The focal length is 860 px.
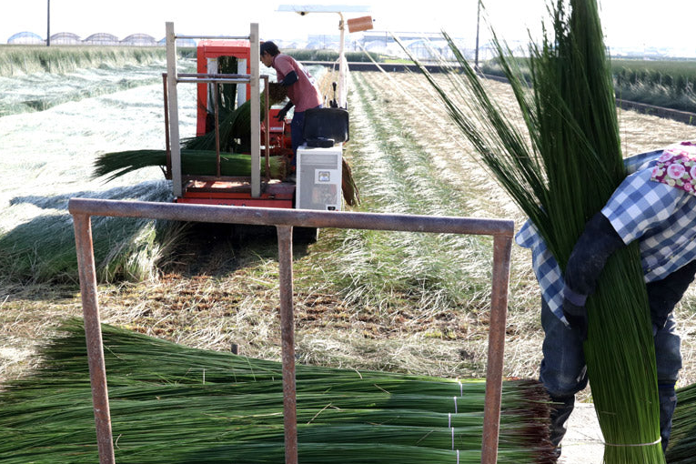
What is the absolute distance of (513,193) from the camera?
286 centimetres

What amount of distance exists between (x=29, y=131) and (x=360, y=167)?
4.46m

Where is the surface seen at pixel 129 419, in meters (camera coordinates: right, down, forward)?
(-0.65, 0.56, 2.54)

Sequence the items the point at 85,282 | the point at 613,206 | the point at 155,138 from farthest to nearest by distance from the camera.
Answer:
the point at 155,138
the point at 613,206
the point at 85,282

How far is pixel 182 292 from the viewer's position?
6037mm

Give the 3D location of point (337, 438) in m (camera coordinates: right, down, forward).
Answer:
(-0.03, 0.56, 2.34)

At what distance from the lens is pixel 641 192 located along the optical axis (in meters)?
2.55

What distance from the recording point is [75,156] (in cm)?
964

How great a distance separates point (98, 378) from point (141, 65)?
128 feet

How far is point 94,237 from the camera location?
6532 millimetres

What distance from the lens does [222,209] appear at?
2155mm

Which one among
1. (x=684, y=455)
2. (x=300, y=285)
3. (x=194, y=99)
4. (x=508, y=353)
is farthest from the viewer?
(x=194, y=99)

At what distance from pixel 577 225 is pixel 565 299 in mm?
244

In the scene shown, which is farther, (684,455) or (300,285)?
(300,285)

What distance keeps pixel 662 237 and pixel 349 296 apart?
128 inches

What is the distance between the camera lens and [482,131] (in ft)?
9.85

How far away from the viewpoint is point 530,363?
14.8 feet

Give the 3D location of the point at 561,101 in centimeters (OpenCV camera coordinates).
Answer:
(64, -39, 261)

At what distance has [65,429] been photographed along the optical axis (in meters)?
2.54

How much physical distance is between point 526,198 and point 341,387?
87 cm

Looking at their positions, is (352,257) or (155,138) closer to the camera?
(352,257)

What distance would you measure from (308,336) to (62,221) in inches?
112

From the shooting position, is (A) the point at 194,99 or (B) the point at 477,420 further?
(A) the point at 194,99
